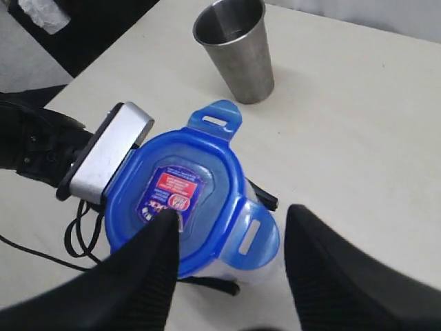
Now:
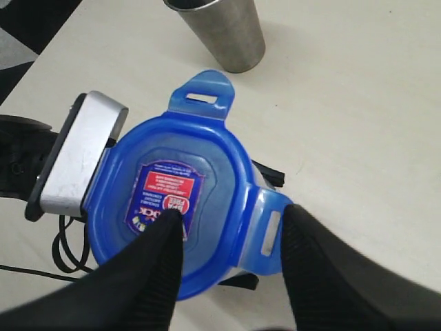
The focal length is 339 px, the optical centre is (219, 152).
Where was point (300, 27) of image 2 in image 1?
[306, 73]
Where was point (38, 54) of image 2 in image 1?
[75, 75]
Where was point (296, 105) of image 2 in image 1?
[296, 134]
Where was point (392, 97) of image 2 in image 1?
[378, 135]
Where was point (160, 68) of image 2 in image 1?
[182, 95]
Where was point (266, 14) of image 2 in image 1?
[278, 60]
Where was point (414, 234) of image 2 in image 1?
[387, 250]
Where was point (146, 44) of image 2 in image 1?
[172, 74]
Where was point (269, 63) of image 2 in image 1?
[276, 99]
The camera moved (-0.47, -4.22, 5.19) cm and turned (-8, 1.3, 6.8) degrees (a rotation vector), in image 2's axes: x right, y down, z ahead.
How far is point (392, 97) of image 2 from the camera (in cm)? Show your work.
In image 1: (378, 135)
Lens distortion: small
Corrected for the turn = (378, 135) rotated by (8, -1.3, -6.8) degrees = (366, 69)
Shift in y = 69 - 97 = -28 px
Pixels from centre = 69 - 152 = -83 px
Depth = (focal length · move down - pixels from centre · move ahead) / shift = (339 · (-4.22) - (-83) · 5.19) / (-28) = (-1430.58 - (-430.77)) / (-28) = -999.81 / (-28) = 35.7 cm
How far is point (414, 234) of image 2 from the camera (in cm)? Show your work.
In image 1: (387, 250)
Lens distortion: small
Corrected for the turn = (387, 250) rotated by (8, -1.3, -6.8) degrees = (381, 181)
Shift in y = 181 - 234 = -53 px
Pixels from centre = 181 - 152 = 29 px
Depth = (focal length · move down - pixels from centre · move ahead) / shift = (339 · (-4.22) - 29 · 5.19) / (-53) = (-1430.58 - 150.51) / (-53) = -1581.09 / (-53) = 29.8 cm
